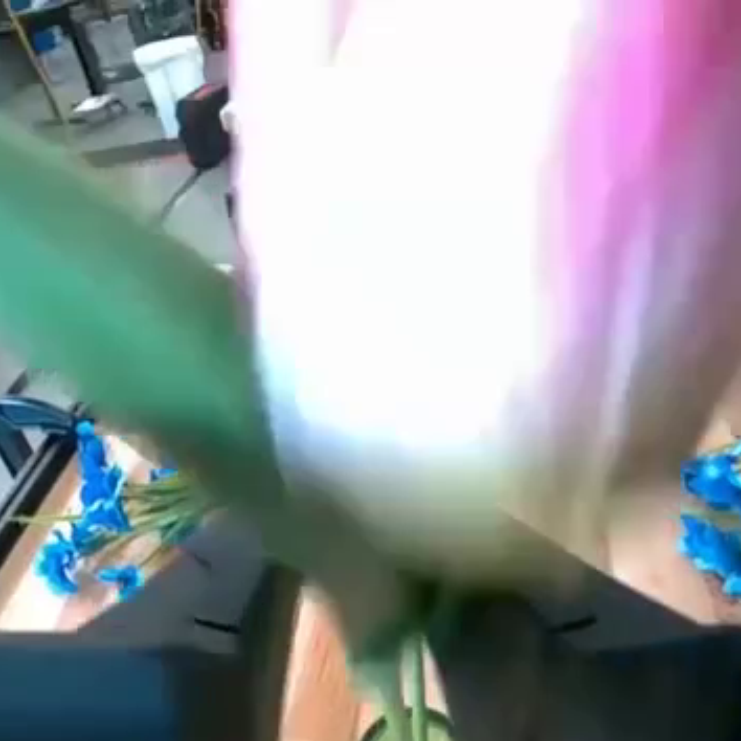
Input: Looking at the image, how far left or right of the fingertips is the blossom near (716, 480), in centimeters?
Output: The left/right gap between the gripper fingers and the blossom near (716, 480) measures 22.3 centimeters to the right.
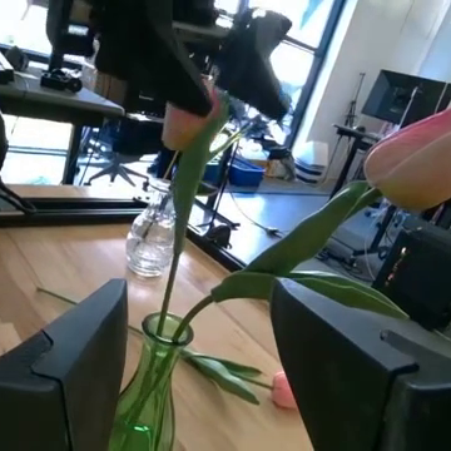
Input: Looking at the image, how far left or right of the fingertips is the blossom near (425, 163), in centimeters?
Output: The left/right gap between the gripper fingers and the blossom near (425, 163) measures 7.9 centimeters to the right.
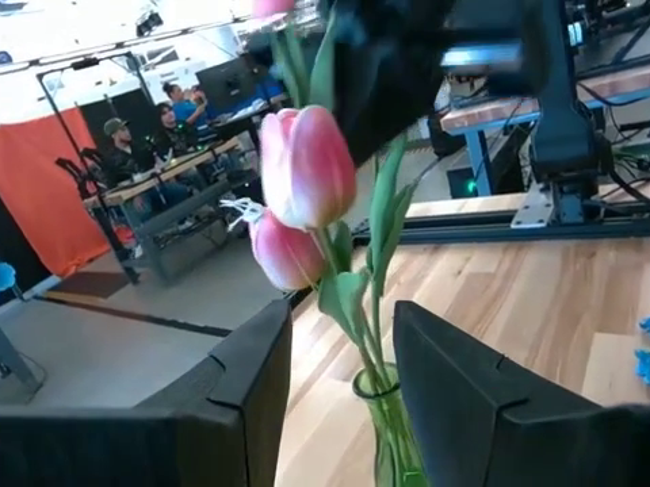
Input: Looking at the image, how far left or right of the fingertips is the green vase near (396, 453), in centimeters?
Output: The left/right gap between the gripper fingers and the green vase near (396, 453) measures 5.1 centimeters to the right.
